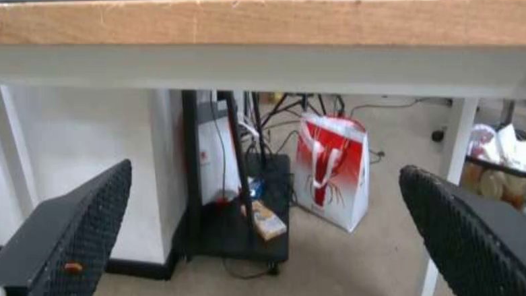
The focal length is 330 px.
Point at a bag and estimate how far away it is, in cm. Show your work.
Location: (333, 161)
Opposite edges: (295, 169), (368, 176)
Apparent size = sqrt((368 - 295)^2 + (176 - 169)^2) = 73 px
Physical size: about 31.1 cm
Depth = focal length * physical size / apparent size = 330 * 31.1 / 73 = 140.6 cm
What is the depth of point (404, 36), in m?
0.200
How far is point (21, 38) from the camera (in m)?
0.241
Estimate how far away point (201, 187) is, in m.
1.212
